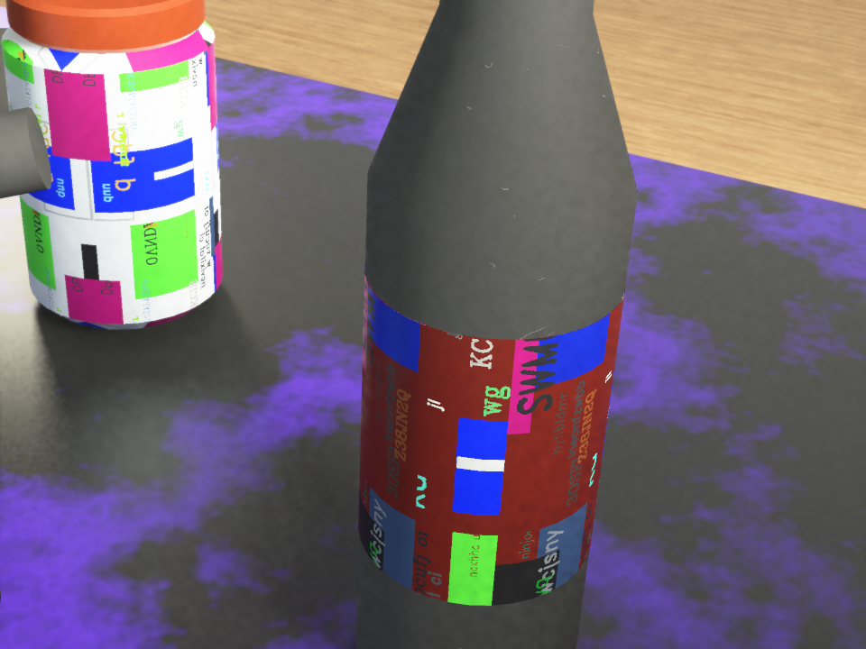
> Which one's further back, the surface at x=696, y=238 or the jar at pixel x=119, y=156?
Probably the surface at x=696, y=238.
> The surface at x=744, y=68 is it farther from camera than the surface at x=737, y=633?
yes
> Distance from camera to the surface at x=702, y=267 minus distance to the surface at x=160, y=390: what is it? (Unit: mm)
96 mm, approximately.
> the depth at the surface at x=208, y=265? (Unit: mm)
About 514 mm from the camera.
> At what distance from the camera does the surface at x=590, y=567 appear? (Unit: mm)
408 mm or so.
